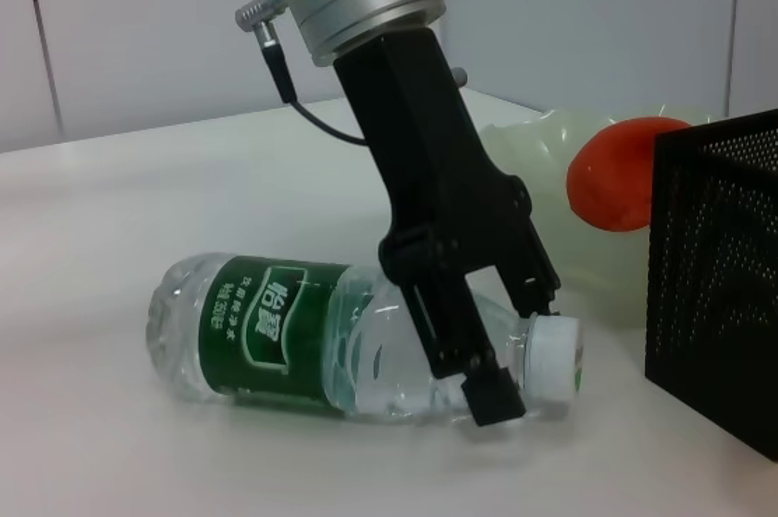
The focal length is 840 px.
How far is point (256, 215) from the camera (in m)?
0.587
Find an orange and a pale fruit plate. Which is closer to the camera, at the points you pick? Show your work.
Orange: pixel (619, 175), depth ≈ 49.0 cm
Pale fruit plate: pixel (533, 147), depth ≈ 56.8 cm
Comparison: 49.0 < 56.8
Answer: orange
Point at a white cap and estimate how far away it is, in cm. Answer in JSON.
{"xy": [554, 355], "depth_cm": 31.6}
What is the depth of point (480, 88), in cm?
91.0
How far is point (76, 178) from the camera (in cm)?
68.2
